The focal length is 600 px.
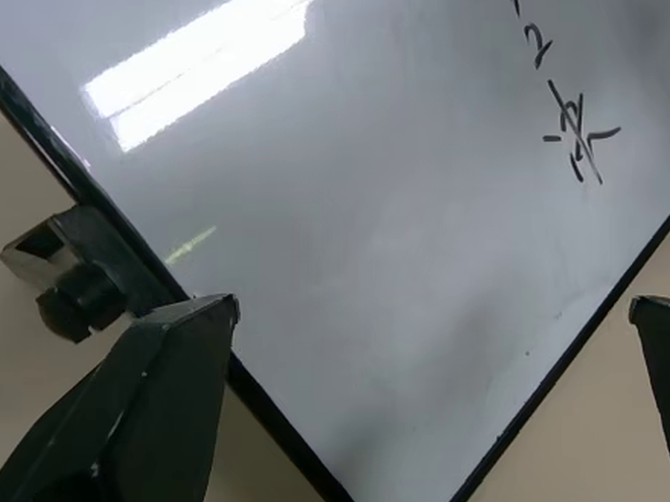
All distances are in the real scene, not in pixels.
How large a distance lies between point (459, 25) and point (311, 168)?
0.067 m

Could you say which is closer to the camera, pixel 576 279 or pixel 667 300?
pixel 667 300

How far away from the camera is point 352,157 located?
155 mm

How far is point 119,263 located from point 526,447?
12.5 cm

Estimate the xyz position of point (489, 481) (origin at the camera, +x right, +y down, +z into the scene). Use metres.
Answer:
(0.045, 0.067, 0.169)

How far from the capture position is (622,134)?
8.03 inches

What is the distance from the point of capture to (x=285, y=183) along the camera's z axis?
5.78 inches

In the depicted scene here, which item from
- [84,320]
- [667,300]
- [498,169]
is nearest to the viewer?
[667,300]

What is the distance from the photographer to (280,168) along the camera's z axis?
14.6cm

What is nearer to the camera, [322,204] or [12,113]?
[12,113]

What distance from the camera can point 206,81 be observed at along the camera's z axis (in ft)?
0.461

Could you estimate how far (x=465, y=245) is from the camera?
16.9 cm

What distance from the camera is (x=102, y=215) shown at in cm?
12.6

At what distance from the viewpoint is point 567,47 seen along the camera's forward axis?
0.637 feet

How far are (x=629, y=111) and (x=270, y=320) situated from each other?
15.2 centimetres

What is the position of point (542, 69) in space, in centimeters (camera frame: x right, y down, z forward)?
(6.7, -5.9, 18.8)

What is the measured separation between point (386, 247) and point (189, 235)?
0.165 feet

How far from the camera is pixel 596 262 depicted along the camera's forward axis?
0.633 feet

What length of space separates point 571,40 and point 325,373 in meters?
0.139

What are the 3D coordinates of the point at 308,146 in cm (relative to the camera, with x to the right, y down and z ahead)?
(-0.6, -2.6, 15.0)

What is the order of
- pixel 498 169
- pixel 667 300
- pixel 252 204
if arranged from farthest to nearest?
pixel 498 169 > pixel 252 204 > pixel 667 300

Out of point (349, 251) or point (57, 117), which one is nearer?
point (57, 117)

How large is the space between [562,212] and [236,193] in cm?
10.6
